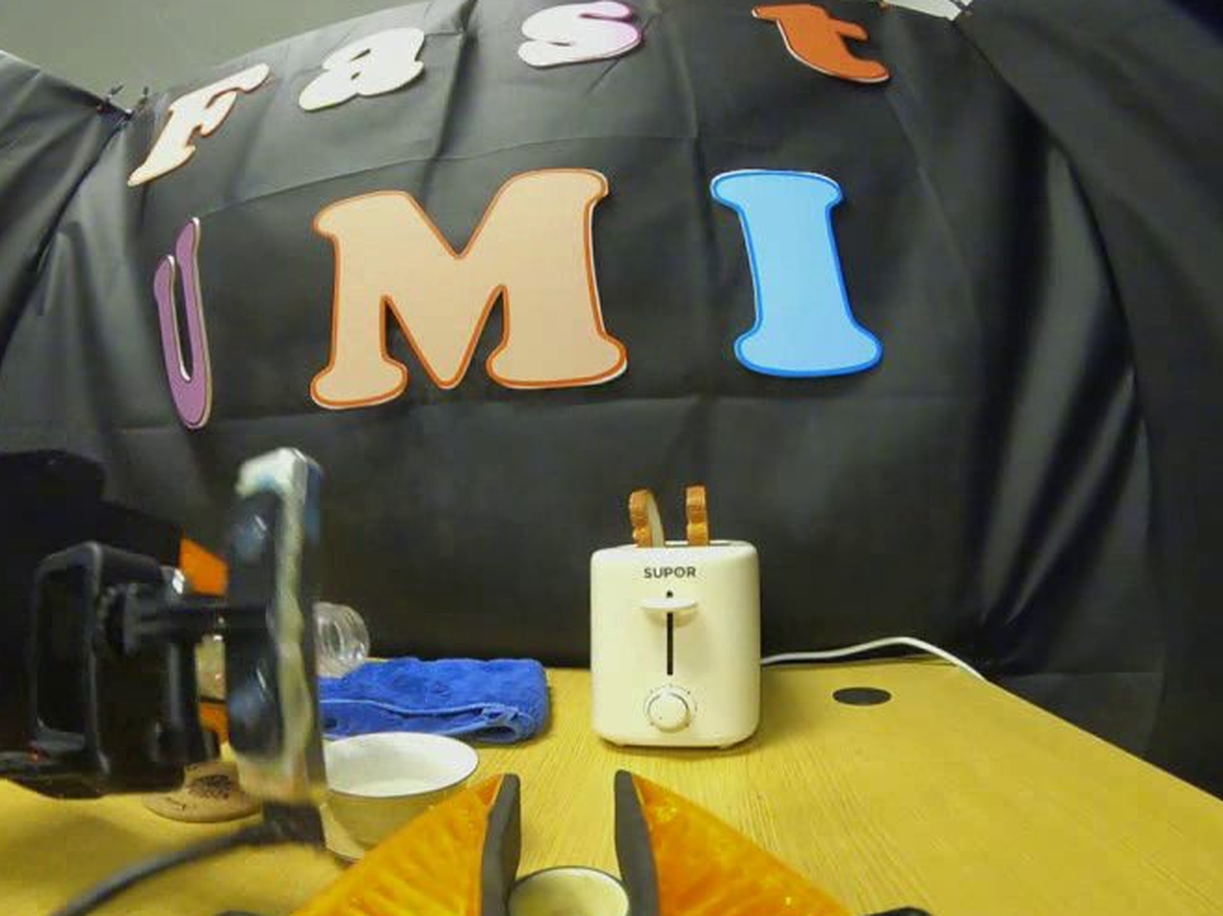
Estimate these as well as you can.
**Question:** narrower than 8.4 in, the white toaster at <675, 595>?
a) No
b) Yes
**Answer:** b

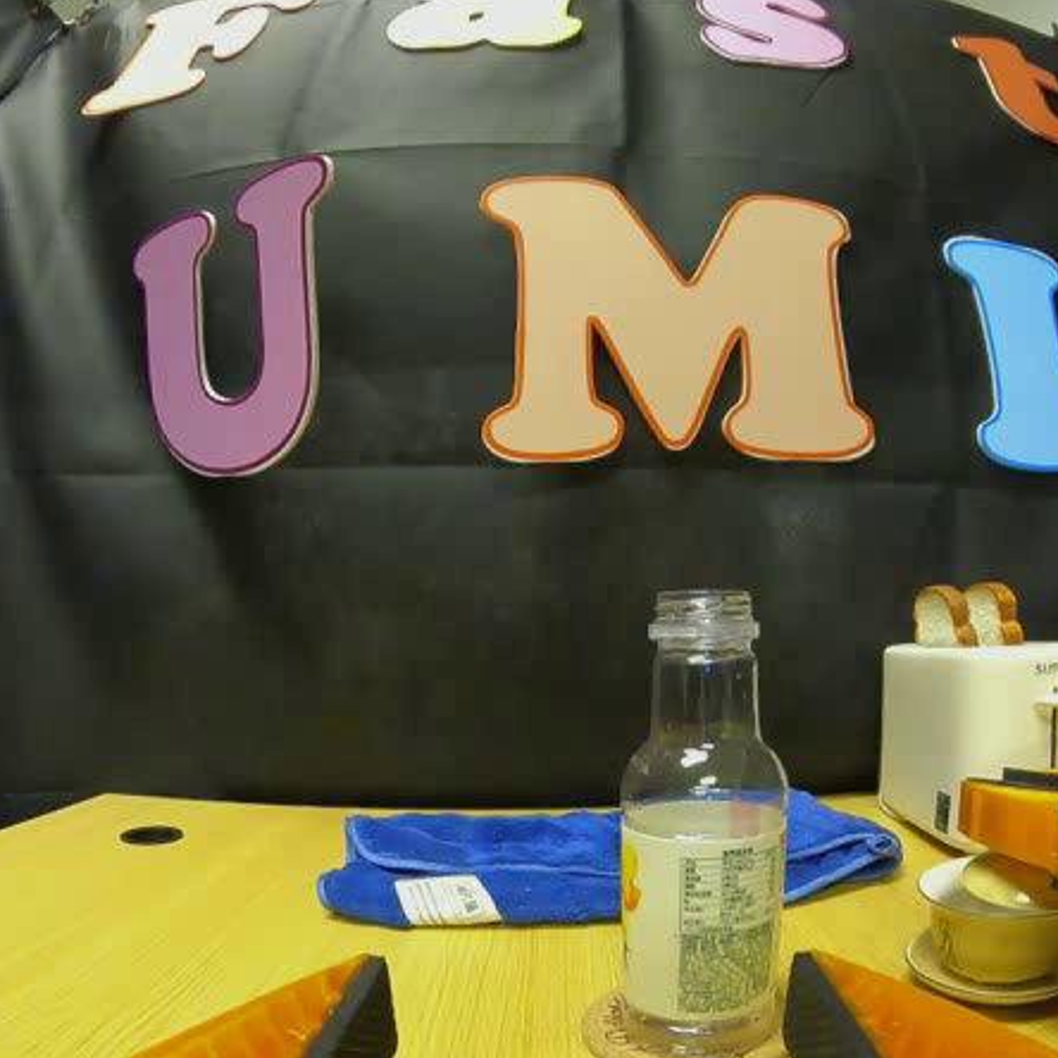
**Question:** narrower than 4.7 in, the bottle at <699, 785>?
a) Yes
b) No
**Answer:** a

